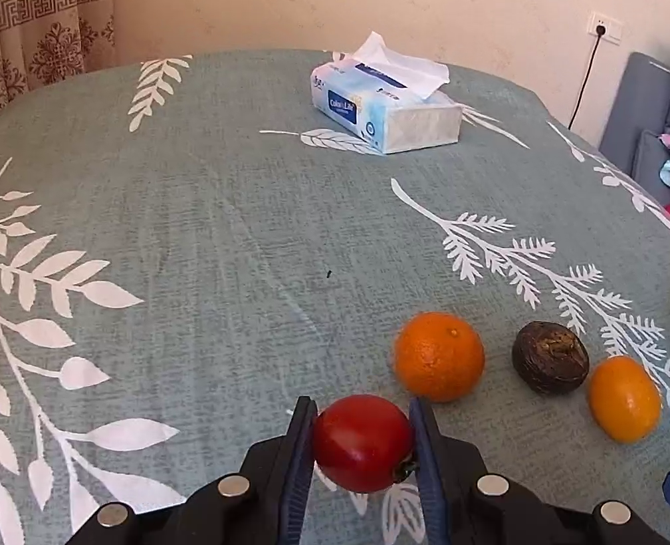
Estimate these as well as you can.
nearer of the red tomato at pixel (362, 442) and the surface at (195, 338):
the red tomato at pixel (362, 442)
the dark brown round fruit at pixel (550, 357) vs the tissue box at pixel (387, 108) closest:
the dark brown round fruit
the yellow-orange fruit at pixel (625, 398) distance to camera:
0.15 m
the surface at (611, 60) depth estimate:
1.11 m
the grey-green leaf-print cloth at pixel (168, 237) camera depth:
0.24 m
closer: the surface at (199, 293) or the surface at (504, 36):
the surface at (199, 293)
